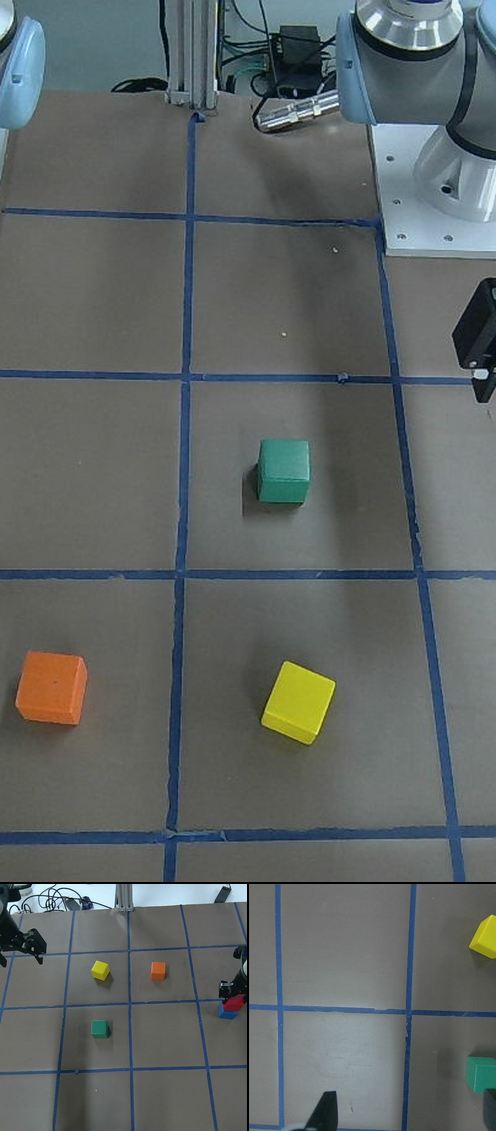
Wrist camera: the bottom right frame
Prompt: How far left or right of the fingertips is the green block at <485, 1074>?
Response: right: 0.146 metres

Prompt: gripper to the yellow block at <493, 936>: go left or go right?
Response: right

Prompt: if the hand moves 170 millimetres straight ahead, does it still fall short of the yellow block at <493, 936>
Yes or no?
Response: yes

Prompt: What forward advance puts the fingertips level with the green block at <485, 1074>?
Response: 0.237 metres

